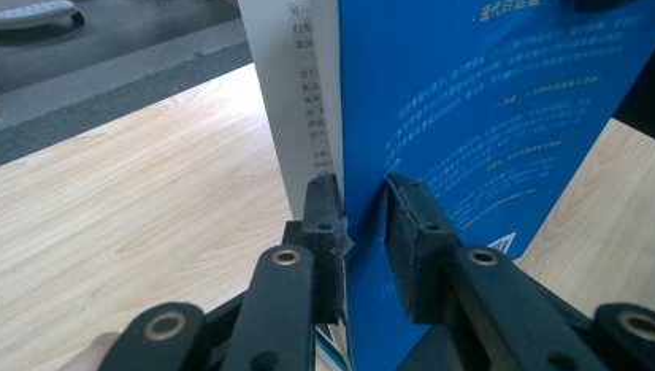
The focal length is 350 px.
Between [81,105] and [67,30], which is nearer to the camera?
[81,105]

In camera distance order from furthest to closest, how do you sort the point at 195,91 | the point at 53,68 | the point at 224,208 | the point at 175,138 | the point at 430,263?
the point at 53,68 → the point at 195,91 → the point at 175,138 → the point at 224,208 → the point at 430,263

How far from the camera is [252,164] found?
0.413m

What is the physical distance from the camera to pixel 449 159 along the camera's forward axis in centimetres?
13.8

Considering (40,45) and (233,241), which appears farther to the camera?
(40,45)

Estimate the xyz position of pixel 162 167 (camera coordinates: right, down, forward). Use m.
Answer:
(-0.192, -0.021, 0.399)

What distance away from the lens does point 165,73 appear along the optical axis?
1429 millimetres

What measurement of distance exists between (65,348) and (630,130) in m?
0.741

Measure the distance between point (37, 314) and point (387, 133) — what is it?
351 mm

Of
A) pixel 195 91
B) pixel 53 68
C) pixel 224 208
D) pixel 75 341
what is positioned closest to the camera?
pixel 75 341

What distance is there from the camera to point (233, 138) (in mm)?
435

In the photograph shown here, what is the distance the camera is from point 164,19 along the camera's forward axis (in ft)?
5.549

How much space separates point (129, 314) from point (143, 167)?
17.1cm

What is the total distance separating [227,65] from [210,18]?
0.436 m

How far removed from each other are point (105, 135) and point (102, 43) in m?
1.436

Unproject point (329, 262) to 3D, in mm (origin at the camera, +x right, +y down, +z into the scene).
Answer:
(0, 17, 76)

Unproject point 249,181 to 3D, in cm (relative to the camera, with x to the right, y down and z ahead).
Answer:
(-9.0, -0.5, 39.7)

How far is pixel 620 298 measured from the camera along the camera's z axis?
0.347 metres

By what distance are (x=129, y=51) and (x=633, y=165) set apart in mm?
1746

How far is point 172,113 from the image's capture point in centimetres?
45.3

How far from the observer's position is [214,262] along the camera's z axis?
0.334m

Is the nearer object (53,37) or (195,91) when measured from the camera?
(195,91)

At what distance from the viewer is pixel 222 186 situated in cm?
39.0
